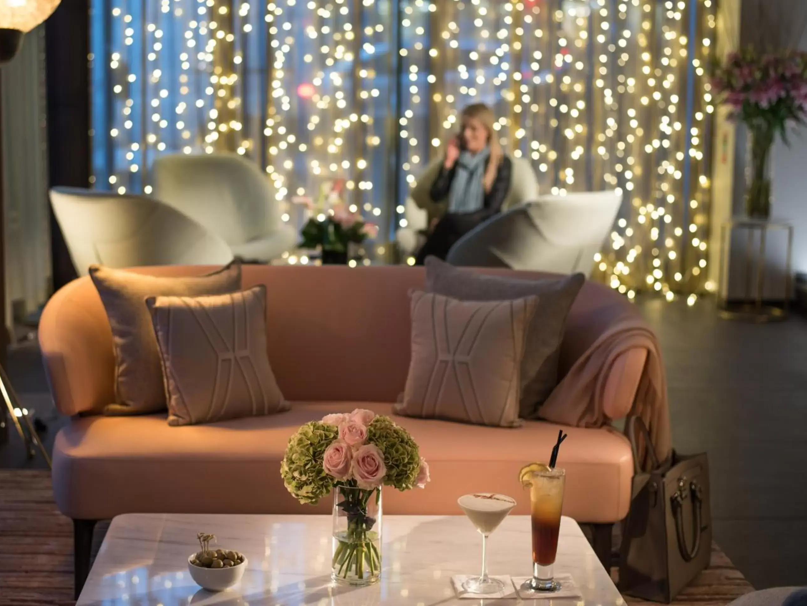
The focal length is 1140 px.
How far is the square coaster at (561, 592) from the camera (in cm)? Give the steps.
Edge pixels: (513, 586), (577, 586)
Actual span ≈ 11.8 cm
Span in the image = 577 - 513 = 64 px
Distance = focal length * actual span / span in the image = 1140 * 11.8 / 64 = 210.2 cm
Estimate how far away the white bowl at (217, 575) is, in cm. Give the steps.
Edge pixels: (188, 562), (247, 565)
Actual span ≈ 10.9 cm
Span in the image = sqrt((247 - 188)^2 + (565 - 562)^2) = 59 px
Distance = focal length * actual span / span in the image = 1140 * 10.9 / 59 = 210.6 cm
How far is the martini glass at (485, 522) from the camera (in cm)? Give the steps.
Edge pixels: (486, 492), (486, 594)
Actual span ≈ 19.1 cm
Span in the image = 594 - 492 = 102 px
Distance = focal length * actual span / span in the image = 1140 * 19.1 / 102 = 213.5 cm
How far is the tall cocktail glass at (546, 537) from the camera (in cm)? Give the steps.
Edge pixels: (548, 469), (541, 591)
Actual span ≈ 23.0 cm
Span in the image = sqrt((548 - 541)^2 + (591 - 469)^2) = 122 px
Distance = focal length * actual span / span in the image = 1140 * 23.0 / 122 = 214.9 cm
